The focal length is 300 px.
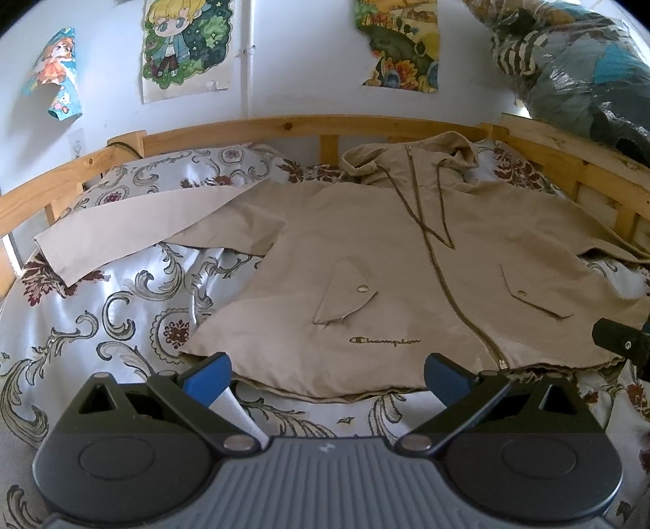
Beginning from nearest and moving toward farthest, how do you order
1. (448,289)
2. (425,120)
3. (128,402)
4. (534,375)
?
(128,402) < (534,375) < (448,289) < (425,120)

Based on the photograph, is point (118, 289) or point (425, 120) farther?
point (425, 120)

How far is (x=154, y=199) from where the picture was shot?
17.32 inches

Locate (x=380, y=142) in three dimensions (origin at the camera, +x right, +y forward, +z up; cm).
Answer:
(14.7, 75.1, 37.8)

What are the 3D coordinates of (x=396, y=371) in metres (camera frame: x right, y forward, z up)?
(0.069, 0.286, -0.089)

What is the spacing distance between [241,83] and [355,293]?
2.154 ft

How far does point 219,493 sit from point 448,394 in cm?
9.4

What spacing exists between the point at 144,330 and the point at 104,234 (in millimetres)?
180

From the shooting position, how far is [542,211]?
517 millimetres

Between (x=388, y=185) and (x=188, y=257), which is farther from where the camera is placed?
(x=388, y=185)

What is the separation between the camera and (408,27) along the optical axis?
2.030 feet

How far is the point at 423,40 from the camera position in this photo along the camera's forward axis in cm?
64.6

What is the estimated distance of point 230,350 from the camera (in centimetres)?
27.4

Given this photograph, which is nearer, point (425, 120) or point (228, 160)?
point (228, 160)

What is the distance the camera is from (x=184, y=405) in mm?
72

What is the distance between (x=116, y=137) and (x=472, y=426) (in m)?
0.879

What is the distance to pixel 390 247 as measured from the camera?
49.8cm

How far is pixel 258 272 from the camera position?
0.422 m

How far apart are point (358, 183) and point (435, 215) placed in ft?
0.681

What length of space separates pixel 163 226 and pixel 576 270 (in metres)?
0.674

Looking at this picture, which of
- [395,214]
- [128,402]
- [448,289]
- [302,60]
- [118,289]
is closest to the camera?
[128,402]

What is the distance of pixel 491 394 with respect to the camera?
0.245 ft

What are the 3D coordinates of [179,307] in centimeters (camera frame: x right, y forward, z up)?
(-18.3, 34.2, -3.2)
